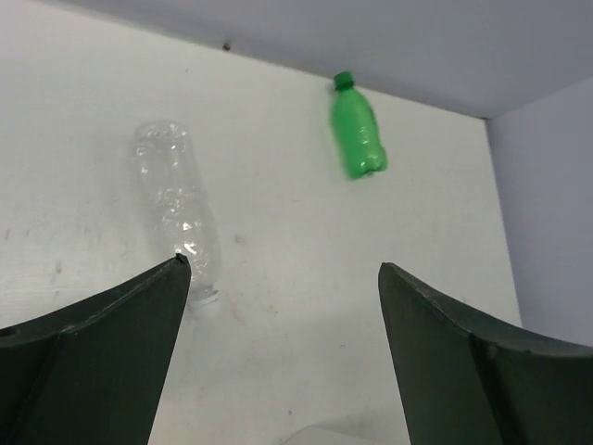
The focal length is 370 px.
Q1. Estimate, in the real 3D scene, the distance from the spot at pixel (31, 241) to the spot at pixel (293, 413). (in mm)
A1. 349 mm

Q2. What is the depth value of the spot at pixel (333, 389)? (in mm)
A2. 487 mm

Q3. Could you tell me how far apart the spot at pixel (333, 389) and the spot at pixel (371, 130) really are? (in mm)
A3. 368 mm

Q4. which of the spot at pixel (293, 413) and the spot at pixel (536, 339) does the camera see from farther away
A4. the spot at pixel (293, 413)

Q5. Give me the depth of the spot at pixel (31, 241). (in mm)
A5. 344 mm

